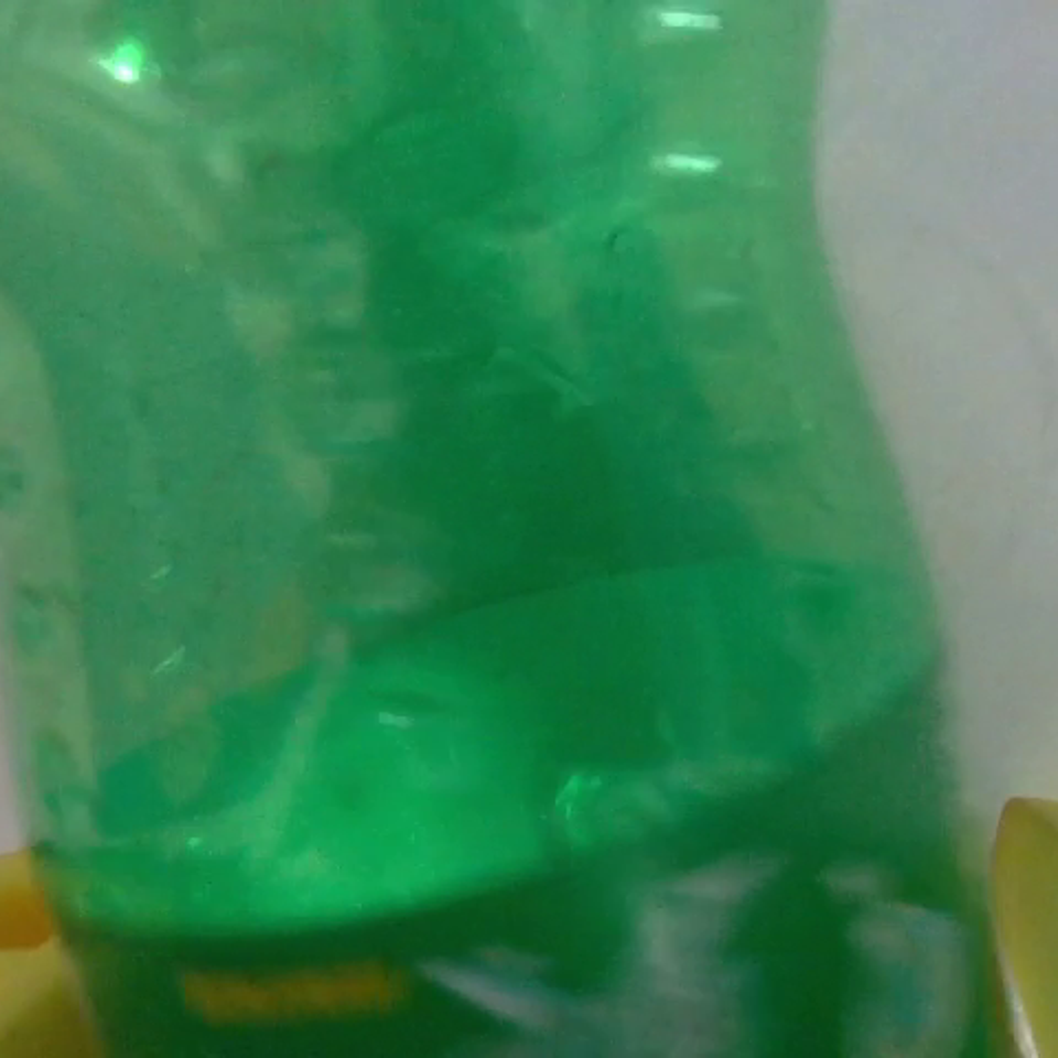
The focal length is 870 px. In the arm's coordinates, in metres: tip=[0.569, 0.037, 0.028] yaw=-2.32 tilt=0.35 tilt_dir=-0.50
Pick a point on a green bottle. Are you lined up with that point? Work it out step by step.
Green bottle: at (448, 554)
Going straight down, the gripper lands at: (651, 838)
Gap right in the picture: about -0.022 m
Gap up in the picture: about 0.030 m
Picture right, in the arm's axes = (cos(yaw), sin(yaw)) = (cos(-2.32), sin(-2.32)) = (-0.681, -0.732)
Picture up, in the arm's axes = (-sin(yaw), cos(yaw)) = (0.732, -0.681)
Move = gap right * picture right + gap up * picture up = -0.022 * (-0.681, -0.732) + 0.030 * (0.732, -0.681) = (0.037, -0.004) m
Goal = tip + move = (0.569, 0.037) + (0.037, -0.004) = (0.606, 0.033) m
Length of the move = sqrt(0.037^2 + (-0.004)^2) = 0.037 m
Lined up (within 0.02 m)? 0.037 >= 0.02, so no
